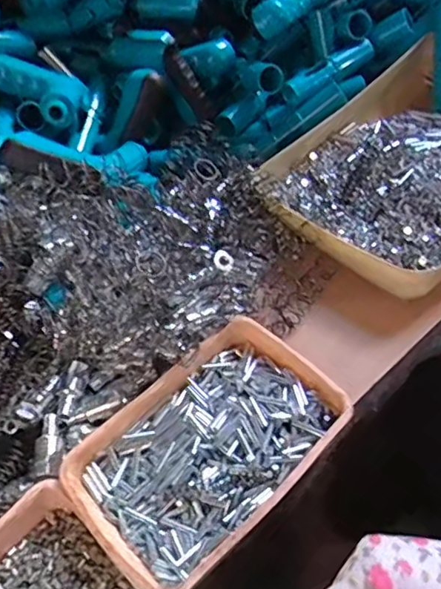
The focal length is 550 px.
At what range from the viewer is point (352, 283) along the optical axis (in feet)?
1.767

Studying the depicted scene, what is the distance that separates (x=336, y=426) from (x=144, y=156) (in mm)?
367

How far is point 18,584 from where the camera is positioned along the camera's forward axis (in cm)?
41.1

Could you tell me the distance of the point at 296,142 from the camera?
2.026ft

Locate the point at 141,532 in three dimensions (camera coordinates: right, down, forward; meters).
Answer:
(-0.057, 0.175, 0.401)

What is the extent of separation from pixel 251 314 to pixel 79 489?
0.220 m

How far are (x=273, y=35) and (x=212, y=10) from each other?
96 mm

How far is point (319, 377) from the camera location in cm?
44.1

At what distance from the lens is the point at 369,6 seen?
27.30 inches

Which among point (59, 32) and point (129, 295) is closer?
point (129, 295)

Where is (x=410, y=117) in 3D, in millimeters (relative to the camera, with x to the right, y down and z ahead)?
(233, -214, 659)

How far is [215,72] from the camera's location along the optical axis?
66.4 cm

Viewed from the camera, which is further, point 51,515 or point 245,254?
point 245,254

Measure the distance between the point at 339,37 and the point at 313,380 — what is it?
0.442 m

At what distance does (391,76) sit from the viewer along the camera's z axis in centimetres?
67.1

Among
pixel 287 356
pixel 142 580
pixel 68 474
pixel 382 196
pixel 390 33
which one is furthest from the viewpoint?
pixel 390 33

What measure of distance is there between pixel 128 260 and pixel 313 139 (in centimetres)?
25.7

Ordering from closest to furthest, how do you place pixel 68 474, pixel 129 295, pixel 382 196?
pixel 68 474
pixel 129 295
pixel 382 196

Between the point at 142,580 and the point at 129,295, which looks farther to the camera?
the point at 129,295

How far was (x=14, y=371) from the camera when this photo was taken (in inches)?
18.44

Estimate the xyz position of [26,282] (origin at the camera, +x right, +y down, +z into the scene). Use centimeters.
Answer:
(-17.2, -1.0, 50.2)

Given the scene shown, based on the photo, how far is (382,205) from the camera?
563mm

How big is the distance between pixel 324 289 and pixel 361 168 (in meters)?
0.158
